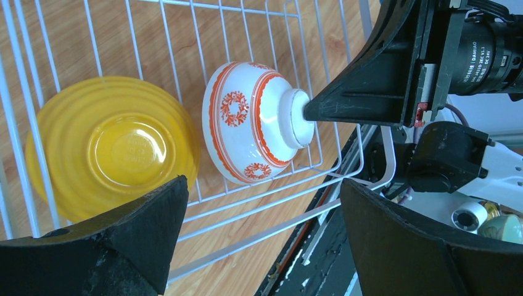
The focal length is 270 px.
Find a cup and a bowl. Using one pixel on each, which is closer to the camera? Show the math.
Cup: at (250, 120), depth ≈ 20.0 cm
Bowl: at (118, 151), depth ≈ 17.6 cm
Depths: 17.6 < 20.0
Closer to the camera: bowl
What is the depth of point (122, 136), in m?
0.177
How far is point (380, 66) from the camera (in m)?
0.213
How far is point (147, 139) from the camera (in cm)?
18.7
